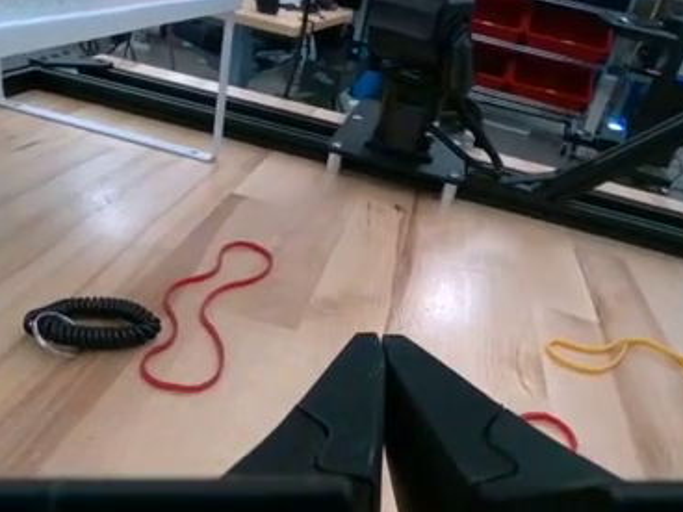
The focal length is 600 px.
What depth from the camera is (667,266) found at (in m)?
0.515

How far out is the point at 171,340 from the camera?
294 millimetres

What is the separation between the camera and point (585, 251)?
0.506 meters

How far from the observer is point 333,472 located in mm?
60

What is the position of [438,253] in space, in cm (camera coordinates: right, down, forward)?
(7.1, -0.2, 44.5)

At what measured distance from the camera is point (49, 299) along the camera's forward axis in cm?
30.5

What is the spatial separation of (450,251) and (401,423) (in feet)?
1.234

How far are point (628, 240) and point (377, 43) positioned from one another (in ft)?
0.926

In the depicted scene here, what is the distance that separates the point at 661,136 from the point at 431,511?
522 mm

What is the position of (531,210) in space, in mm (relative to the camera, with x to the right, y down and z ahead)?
(172, -41, 549)

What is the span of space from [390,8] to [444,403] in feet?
1.506

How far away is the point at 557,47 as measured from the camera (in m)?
3.676

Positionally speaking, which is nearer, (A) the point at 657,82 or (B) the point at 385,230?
(B) the point at 385,230

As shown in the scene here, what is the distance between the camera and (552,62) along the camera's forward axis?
3730 mm

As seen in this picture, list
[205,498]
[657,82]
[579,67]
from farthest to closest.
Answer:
1. [579,67]
2. [657,82]
3. [205,498]

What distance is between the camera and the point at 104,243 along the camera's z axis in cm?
36.1

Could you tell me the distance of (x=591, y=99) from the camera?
146.27 inches

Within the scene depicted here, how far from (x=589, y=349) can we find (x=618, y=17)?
141.22 inches

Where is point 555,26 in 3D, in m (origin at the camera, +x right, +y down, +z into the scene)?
(1.300, -1.391, 3.673)

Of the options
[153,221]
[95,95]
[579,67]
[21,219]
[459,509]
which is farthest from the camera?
[579,67]

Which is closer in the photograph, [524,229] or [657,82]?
[524,229]

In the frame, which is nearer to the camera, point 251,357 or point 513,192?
point 251,357

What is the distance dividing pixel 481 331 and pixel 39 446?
24.4 cm
